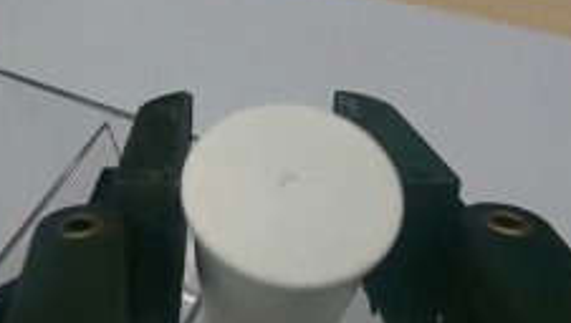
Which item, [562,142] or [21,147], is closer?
[21,147]

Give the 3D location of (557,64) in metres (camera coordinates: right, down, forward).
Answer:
(0.136, -0.050, 0.292)

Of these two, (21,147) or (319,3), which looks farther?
(319,3)

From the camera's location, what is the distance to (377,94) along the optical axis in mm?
280

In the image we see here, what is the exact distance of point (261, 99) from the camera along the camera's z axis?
27.7cm

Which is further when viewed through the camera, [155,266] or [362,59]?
[362,59]

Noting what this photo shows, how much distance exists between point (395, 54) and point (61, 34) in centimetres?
19.3

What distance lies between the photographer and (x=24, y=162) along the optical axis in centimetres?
14.5

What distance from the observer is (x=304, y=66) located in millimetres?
291

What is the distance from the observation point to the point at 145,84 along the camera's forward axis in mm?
285

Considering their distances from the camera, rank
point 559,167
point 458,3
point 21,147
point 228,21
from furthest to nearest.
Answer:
point 458,3 > point 228,21 > point 559,167 > point 21,147

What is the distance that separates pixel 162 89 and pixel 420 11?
153 mm

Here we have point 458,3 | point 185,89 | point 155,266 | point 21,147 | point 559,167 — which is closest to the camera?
point 155,266

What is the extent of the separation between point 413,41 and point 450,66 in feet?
0.083

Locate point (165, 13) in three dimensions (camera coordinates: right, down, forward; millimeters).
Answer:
(-72, -89, 319)

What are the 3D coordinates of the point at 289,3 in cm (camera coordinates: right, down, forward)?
(0.2, -9.4, 32.2)

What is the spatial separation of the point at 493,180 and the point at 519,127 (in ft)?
0.116

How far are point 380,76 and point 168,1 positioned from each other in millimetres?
138

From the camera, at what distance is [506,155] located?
0.257 meters

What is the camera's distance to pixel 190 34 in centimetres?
30.7

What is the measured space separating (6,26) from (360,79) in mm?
217

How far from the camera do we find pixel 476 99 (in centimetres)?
27.7

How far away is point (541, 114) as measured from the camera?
0.272 meters
